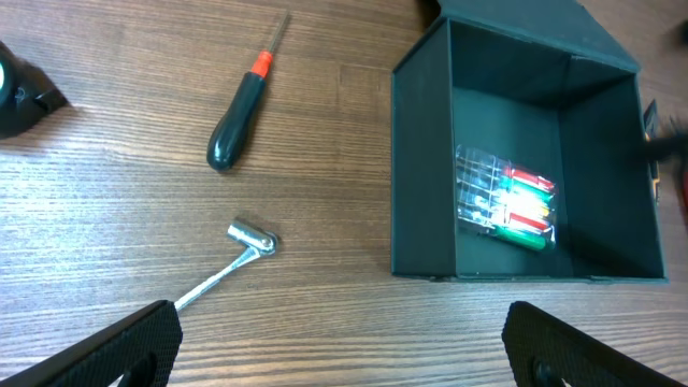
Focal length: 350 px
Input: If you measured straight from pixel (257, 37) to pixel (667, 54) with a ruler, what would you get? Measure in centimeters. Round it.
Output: Around 54 centimeters.
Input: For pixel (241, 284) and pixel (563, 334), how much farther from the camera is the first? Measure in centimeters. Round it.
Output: Around 17 centimeters.
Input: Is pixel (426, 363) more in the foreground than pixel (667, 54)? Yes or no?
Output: Yes.
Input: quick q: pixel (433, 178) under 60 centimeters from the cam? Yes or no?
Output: Yes.
